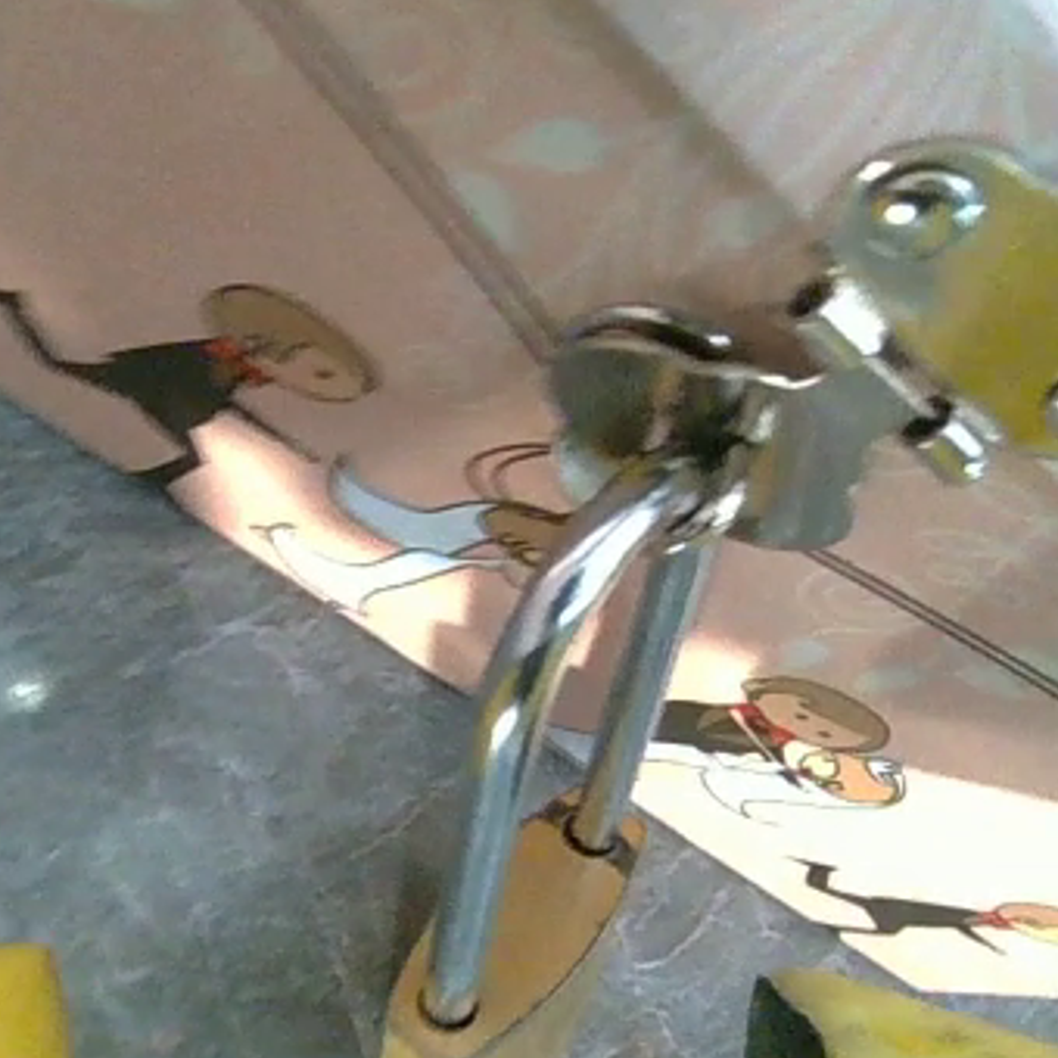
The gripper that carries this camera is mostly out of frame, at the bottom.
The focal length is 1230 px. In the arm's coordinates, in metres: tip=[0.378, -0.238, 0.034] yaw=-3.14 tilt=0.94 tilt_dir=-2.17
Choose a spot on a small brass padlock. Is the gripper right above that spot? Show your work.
Small brass padlock: pixel (514, 981)
Where the gripper would land: (250, 1028)
Error right in the image ≈ 0.013 m
Error up in the image ≈ 0.004 m
Image right, in the arm's axes = (cos(yaw), sin(yaw)) = (cos(-3.14), sin(-3.14)) = (-1.000, -0.002)
Image up, in the arm's axes = (-sin(yaw), cos(yaw)) = (0.002, -1.000)
Move = error right · image right + error up · image up = 0.013 · (-1.000, -0.002) + 0.004 · (0.002, -1.000) = (-0.013, -0.004) m
New position = tip + move = (0.378, -0.238) + (-0.013, -0.004) = (0.365, -0.242) m
Distance to move = √((-0.013)² + (-0.004)²) = 0.014 m
Lined up (within 0.02 m)? 0.014 < 0.02, so yes
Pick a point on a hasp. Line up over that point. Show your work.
Hasp: pixel (711, 387)
Where the gripper would land: (250, 1028)
Error right in the image ≈ -0.002 m
Error up in the image ≈ 0.040 m
Image right, in the arm's axes = (cos(yaw), sin(yaw)) = (cos(-3.14), sin(-3.14)) = (-1.000, -0.002)
Image up, in the arm's axes = (-sin(yaw), cos(yaw)) = (0.002, -1.000)
Move = error right · image right + error up · image up = -0.002 · (-1.000, -0.002) + 0.040 · (0.002, -1.000) = (0.002, -0.040) m
New position = tip + move = (0.378, -0.238) + (0.002, -0.040) = (0.380, -0.278) m
Distance to move = √(0.002² + (-0.040)²) = 0.040 m
Lined up before moving (within 0.02 m)? 0.040 ≥ 0.02, so no
